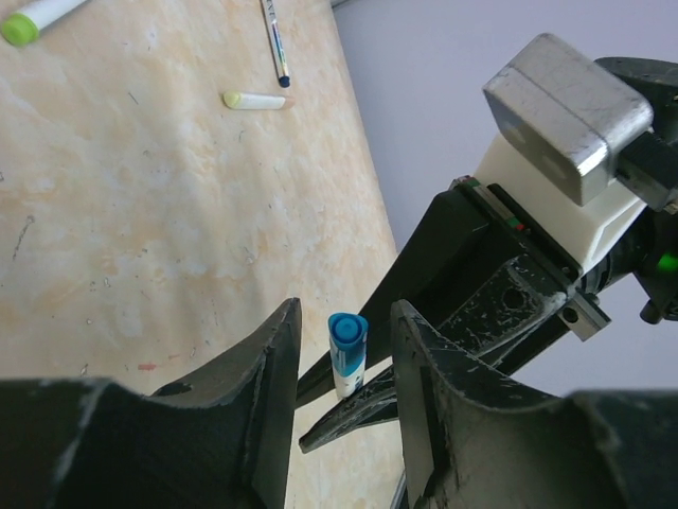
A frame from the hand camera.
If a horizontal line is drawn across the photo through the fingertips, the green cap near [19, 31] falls above it.
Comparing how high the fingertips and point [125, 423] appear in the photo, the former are higher.
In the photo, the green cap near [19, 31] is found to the left of the gripper.
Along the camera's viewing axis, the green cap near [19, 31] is 162mm out.
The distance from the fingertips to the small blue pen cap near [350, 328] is 49mm.
